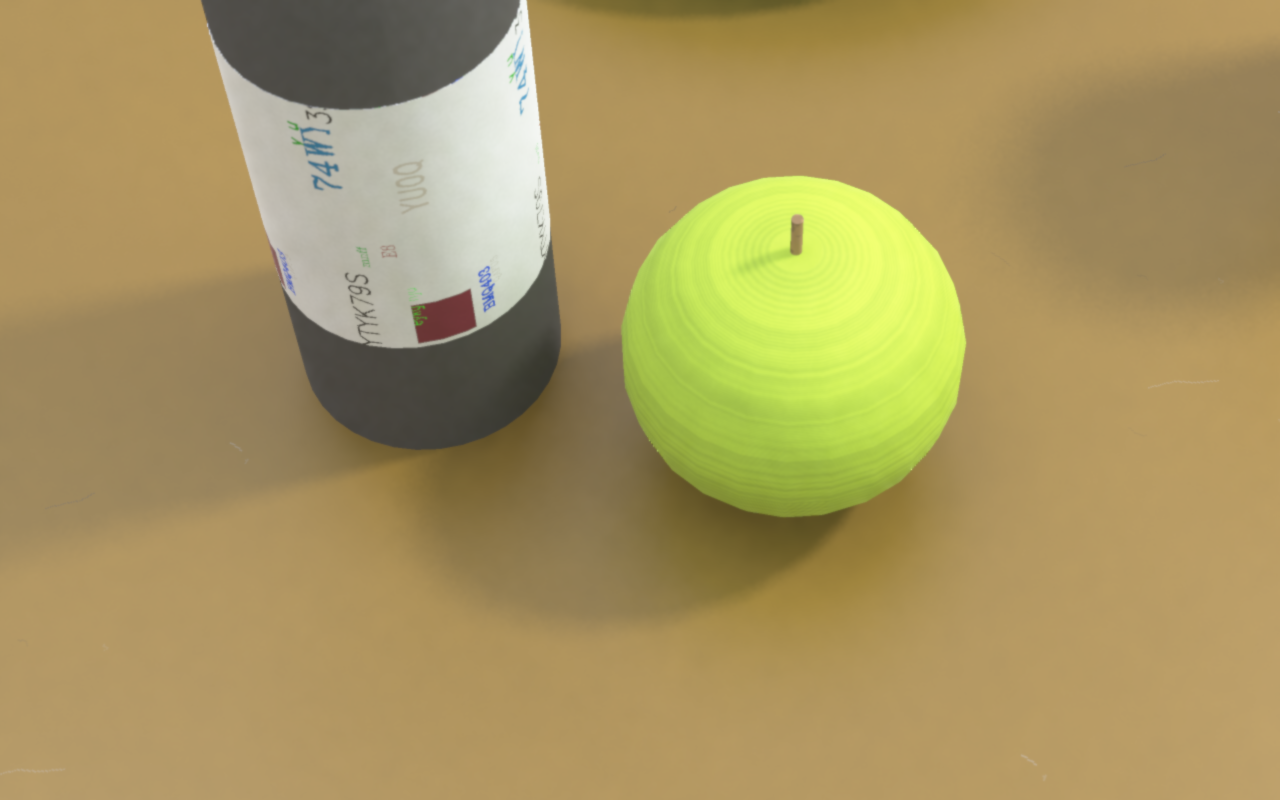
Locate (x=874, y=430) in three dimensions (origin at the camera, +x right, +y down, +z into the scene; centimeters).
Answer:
(4.7, 0.6, 43.8)

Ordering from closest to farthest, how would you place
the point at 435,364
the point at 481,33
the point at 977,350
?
the point at 481,33 < the point at 435,364 < the point at 977,350

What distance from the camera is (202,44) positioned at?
0.565 m

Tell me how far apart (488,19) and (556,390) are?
124mm

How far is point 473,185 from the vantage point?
16.81 inches

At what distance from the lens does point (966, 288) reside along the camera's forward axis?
1.688ft

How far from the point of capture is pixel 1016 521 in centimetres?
47.9

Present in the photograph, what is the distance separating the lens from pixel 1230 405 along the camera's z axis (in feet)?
1.621

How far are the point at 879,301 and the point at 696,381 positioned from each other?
0.040 meters

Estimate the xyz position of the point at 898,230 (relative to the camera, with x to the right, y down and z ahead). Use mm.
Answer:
(53, -35, 449)

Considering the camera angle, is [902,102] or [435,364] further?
[902,102]

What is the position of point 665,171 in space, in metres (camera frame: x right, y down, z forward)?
(0.006, -0.056, 0.537)

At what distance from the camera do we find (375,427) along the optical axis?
1.609 ft

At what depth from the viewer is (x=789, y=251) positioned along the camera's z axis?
0.438 m

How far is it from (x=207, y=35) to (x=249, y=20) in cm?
18.8

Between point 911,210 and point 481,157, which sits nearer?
point 481,157

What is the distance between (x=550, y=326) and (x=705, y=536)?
0.059 metres

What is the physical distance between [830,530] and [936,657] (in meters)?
0.037

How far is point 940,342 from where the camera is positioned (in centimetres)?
44.4

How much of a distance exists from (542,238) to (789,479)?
0.075m

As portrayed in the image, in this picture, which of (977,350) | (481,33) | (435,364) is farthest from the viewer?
(977,350)

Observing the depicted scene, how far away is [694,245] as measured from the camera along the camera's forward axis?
0.447 m

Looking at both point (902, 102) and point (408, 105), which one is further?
point (902, 102)
